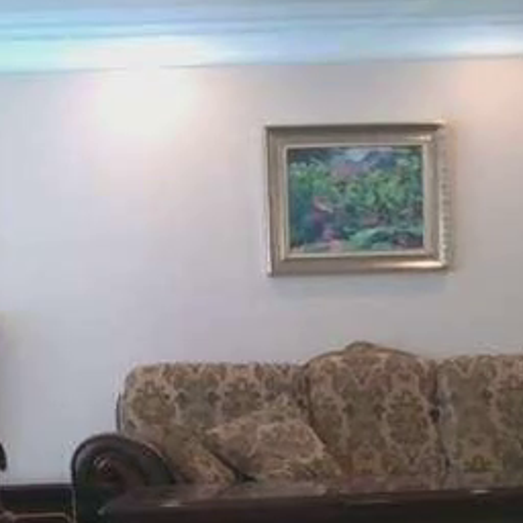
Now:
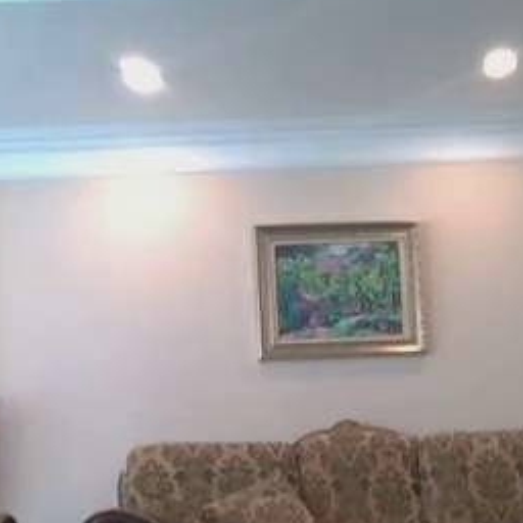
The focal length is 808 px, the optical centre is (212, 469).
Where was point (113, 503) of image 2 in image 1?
[110, 427]
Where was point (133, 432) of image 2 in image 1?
[133, 351]
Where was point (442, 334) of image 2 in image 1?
[466, 248]
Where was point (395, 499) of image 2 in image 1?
[411, 426]
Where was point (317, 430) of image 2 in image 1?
[329, 351]
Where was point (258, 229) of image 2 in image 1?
[269, 131]
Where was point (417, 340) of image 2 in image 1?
[439, 254]
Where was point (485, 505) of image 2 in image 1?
[507, 434]
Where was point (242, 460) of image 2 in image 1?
[248, 383]
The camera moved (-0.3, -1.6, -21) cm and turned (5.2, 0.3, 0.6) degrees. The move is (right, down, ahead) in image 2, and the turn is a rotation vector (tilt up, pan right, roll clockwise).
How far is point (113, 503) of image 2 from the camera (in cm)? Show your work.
In image 1: (110, 427)
Lens distortion: small
Without the rotation = (110, 427) rotated by (-5.2, -0.3, -0.6) degrees = (106, 501)
Shift in x = 106 - 113 = -7 px, too small to triangulate
Depth: about 365.5 cm
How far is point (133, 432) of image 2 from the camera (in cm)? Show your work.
In image 1: (133, 351)
Lens distortion: small
Without the rotation = (133, 351) rotated by (-5.2, -0.3, -0.6) degrees = (129, 426)
Shift in y = 426 - 432 = -6 px, too small to triangulate
Depth: about 375.2 cm
